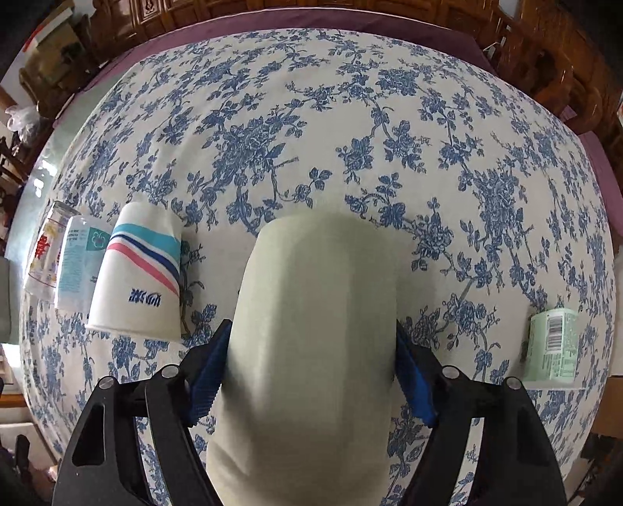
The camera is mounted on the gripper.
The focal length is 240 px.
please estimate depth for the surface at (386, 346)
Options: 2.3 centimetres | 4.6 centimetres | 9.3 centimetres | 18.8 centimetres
9.3 centimetres
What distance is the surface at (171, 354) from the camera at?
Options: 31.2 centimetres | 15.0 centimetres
15.0 centimetres
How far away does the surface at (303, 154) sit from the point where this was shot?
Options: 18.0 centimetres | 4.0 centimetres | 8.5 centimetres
18.0 centimetres
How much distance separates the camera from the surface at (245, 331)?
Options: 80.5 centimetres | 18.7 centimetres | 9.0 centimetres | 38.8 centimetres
9.0 centimetres
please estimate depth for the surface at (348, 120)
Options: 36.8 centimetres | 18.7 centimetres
18.7 centimetres
